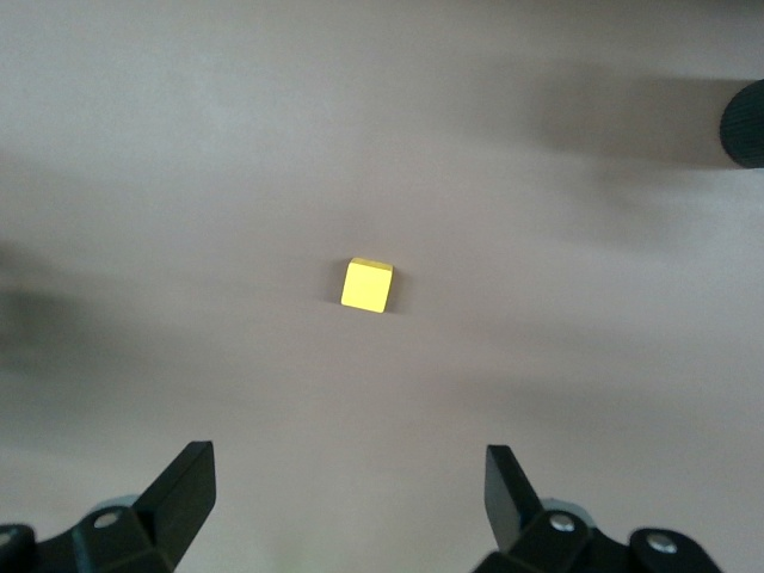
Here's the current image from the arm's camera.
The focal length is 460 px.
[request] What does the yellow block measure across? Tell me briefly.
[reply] The real width of the yellow block is roughly 49 mm.
